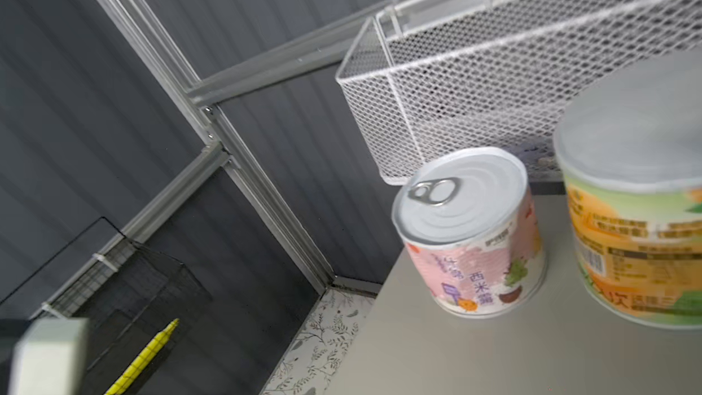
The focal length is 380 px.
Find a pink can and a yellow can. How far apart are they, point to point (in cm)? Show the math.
Pink can: pixel (463, 207), depth ≈ 20.5 cm
Yellow can: pixel (677, 141), depth ≈ 13.2 cm
Offset across the image ≈ 5.5 cm
Depth offset = 20.5 − 13.2 = 7.3 cm
Distance = √(offset across the image² + depth offset²) = √(5.5² + 7.3²) = 9.1 cm
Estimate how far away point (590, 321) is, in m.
0.192
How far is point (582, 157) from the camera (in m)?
0.151
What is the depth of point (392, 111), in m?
0.309
